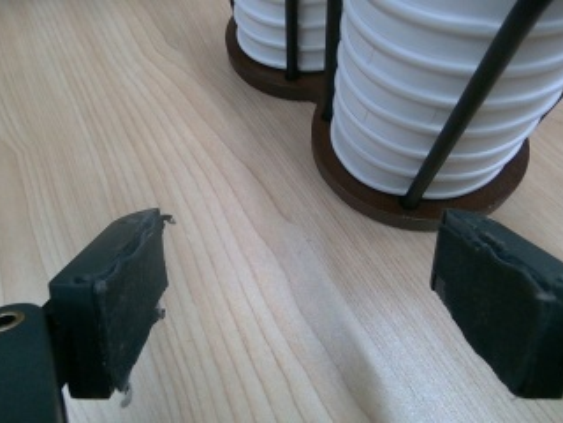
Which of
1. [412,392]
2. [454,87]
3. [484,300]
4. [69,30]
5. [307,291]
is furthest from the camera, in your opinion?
[69,30]

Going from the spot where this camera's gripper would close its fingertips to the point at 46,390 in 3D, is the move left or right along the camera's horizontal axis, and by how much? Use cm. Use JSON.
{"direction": "left", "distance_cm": 3.5}

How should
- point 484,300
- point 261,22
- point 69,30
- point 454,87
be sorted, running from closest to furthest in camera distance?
1. point 484,300
2. point 454,87
3. point 261,22
4. point 69,30

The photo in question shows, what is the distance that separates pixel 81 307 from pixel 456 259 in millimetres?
78

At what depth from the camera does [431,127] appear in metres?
0.14

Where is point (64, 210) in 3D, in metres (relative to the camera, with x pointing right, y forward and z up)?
(-0.115, 0.198, 0.000)

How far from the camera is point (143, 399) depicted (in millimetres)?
151

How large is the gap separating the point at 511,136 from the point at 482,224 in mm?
76

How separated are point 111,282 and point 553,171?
215 mm

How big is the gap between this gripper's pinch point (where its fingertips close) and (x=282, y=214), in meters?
0.08

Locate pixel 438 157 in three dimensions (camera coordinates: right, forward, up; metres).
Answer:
(0.056, 0.138, 0.019)

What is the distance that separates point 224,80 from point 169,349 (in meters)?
0.16

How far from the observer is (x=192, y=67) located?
250 mm

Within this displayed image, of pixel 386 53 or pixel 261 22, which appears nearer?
pixel 386 53

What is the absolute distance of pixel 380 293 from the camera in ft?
0.55

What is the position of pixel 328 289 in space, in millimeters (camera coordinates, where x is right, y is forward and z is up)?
(21, 170, -35)

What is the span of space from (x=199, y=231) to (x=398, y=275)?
0.313 feet

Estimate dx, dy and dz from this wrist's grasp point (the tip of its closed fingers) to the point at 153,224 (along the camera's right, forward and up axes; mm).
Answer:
(-35, -24, 3)

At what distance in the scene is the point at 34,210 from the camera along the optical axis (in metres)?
0.20

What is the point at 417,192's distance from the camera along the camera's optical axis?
161 millimetres

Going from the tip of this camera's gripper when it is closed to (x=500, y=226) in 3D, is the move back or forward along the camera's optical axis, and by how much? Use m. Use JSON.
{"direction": "back", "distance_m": 0.026}

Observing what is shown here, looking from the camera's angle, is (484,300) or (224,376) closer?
(484,300)

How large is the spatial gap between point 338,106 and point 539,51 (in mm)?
80

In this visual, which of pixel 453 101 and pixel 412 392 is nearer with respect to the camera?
pixel 453 101

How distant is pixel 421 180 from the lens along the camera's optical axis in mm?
153

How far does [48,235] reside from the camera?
0.19m

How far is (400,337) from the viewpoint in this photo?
159 mm
